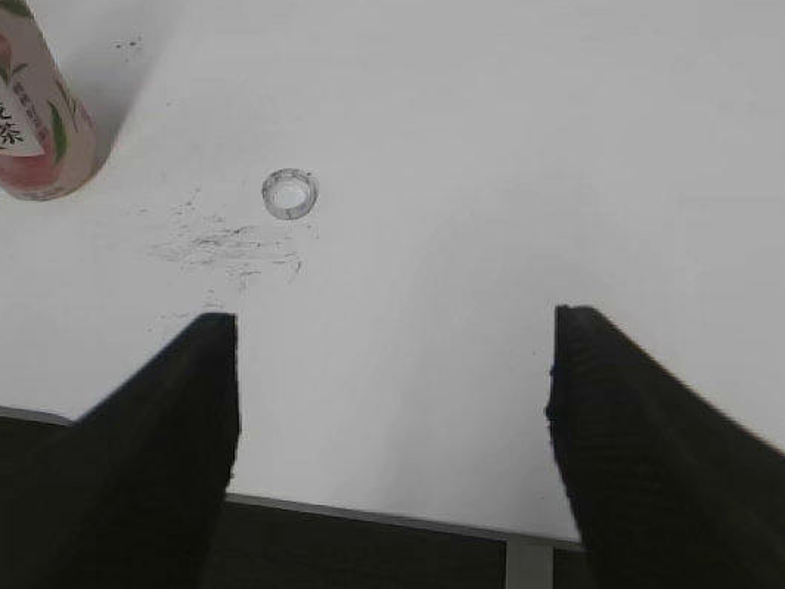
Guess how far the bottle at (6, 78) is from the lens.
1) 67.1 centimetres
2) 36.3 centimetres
2
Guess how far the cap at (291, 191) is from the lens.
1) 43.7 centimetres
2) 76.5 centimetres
1
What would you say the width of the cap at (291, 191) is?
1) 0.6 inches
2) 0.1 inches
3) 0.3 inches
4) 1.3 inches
4
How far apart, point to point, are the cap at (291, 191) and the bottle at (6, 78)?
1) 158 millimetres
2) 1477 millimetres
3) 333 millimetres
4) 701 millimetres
1
